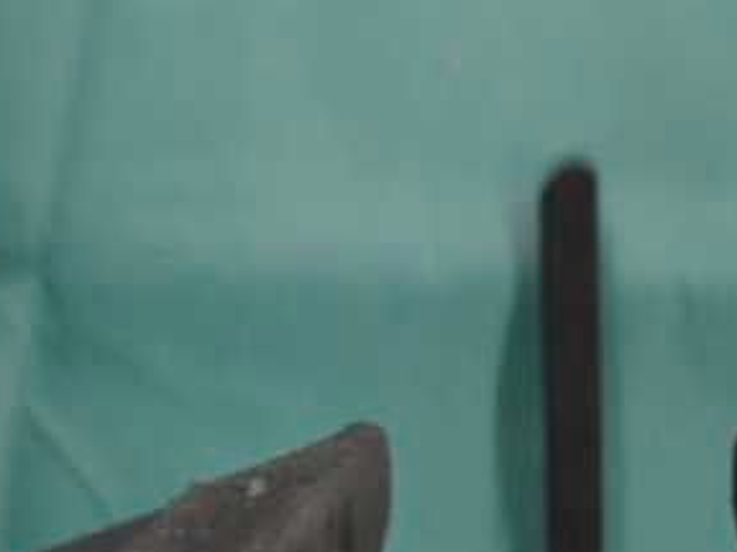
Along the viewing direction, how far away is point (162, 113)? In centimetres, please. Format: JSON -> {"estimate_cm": 35.5}
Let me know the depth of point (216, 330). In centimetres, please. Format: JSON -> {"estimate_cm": 33.6}
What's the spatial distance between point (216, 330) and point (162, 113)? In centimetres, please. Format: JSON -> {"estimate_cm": 5.1}
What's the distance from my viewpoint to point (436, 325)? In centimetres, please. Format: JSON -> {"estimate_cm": 33.1}
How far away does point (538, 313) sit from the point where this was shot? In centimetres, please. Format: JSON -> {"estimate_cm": 32.8}
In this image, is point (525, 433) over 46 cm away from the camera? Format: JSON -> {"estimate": false}
